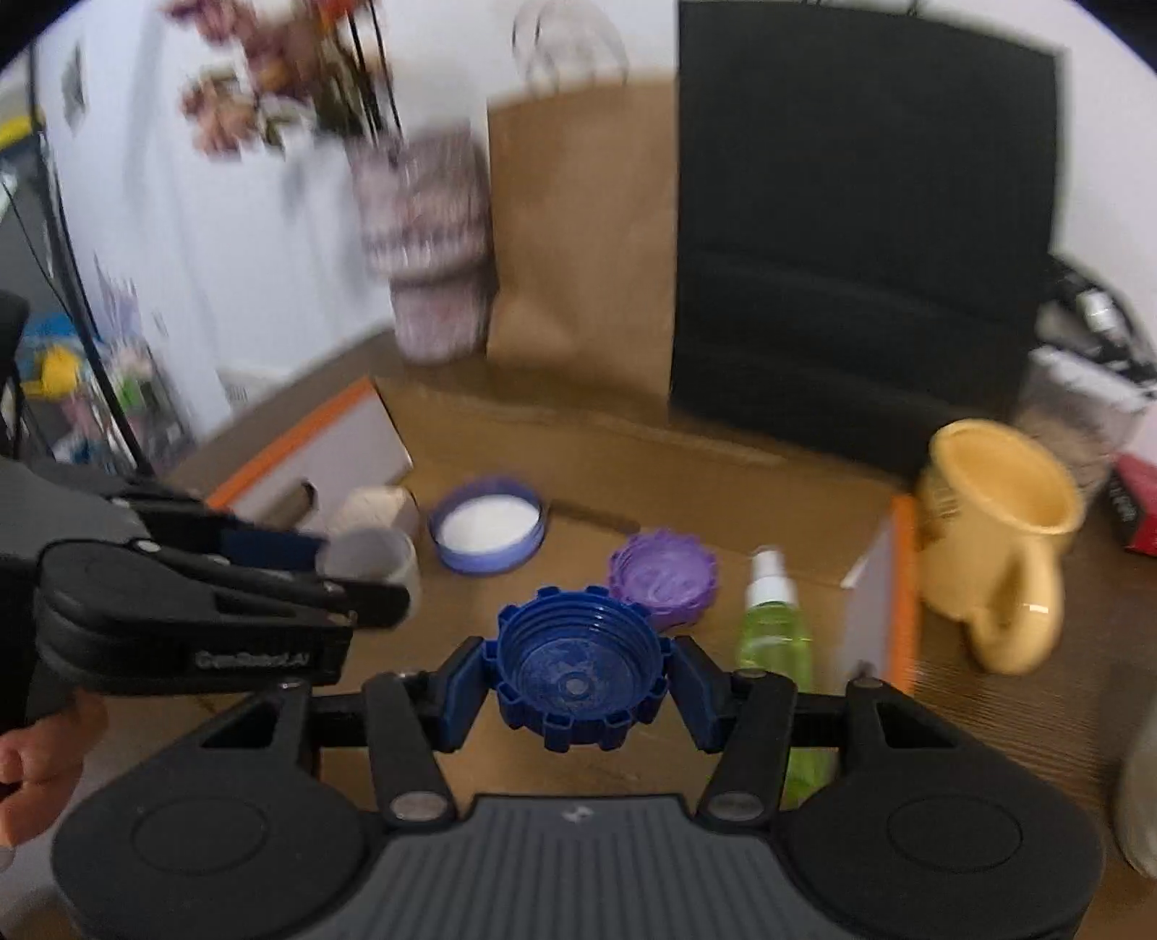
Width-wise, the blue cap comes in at 1.7 inches.
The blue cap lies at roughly 5.3 inches from the camera.
